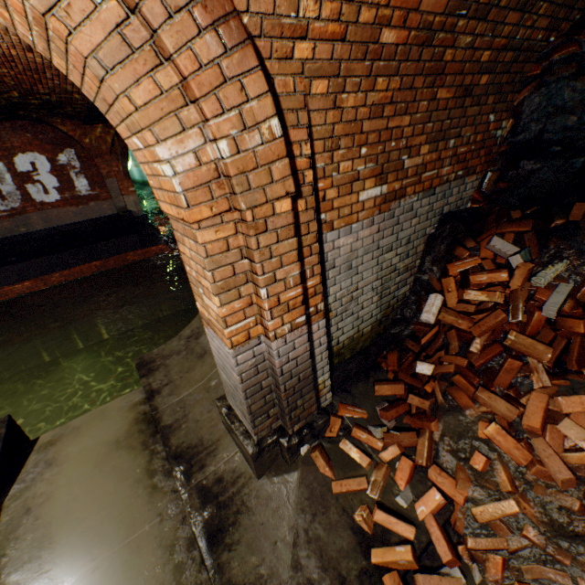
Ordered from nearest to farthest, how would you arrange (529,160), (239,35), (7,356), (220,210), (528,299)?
(239,35), (220,210), (528,299), (529,160), (7,356)

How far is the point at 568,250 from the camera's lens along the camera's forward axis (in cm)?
257

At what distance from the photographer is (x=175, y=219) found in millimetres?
2189

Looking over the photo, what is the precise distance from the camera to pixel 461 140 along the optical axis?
3.27m

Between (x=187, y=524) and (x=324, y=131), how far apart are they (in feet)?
11.9

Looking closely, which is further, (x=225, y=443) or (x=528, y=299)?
(x=225, y=443)

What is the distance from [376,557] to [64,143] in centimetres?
1660

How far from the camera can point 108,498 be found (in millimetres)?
3049

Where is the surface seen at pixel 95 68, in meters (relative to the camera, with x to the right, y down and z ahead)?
(-0.89, -1.01, 1.32)

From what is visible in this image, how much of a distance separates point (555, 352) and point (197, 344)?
175 inches

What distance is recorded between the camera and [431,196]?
3350 millimetres

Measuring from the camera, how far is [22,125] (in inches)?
452

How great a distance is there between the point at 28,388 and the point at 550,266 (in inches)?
647

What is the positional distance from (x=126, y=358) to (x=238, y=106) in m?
14.2

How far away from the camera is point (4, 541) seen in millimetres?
2811

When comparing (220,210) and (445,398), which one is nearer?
(220,210)

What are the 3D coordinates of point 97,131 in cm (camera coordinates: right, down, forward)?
(-811, -670, 1215)

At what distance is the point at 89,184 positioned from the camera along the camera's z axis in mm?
13227

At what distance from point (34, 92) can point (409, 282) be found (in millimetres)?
10189

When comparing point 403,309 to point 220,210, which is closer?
point 220,210

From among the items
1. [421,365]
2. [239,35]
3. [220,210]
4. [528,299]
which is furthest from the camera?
[421,365]

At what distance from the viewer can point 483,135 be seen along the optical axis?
11.5 ft

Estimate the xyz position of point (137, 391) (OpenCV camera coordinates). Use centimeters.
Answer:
(-254, 162, 479)
